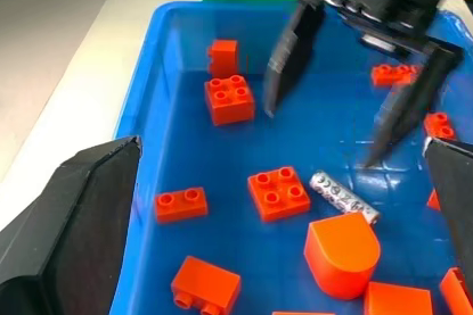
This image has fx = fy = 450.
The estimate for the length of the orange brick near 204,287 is 0.03 m.
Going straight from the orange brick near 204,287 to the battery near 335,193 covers 0.09 m.
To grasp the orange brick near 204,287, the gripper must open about 0.02 m.
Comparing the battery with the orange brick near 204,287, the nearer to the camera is the orange brick.
